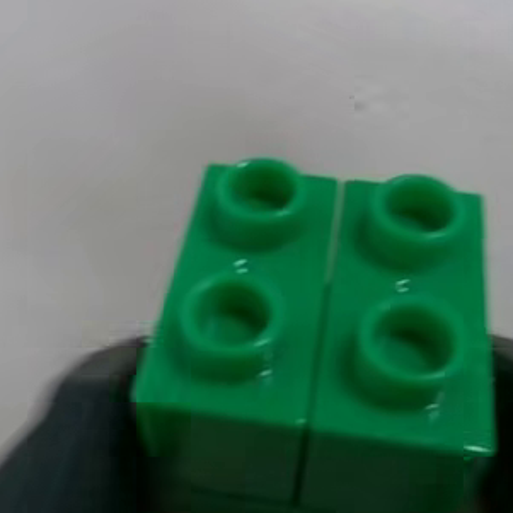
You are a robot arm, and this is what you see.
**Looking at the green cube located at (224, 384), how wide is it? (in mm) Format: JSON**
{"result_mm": 17}

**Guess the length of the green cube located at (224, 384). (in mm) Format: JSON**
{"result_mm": 41}

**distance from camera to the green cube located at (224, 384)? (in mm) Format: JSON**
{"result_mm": 70}

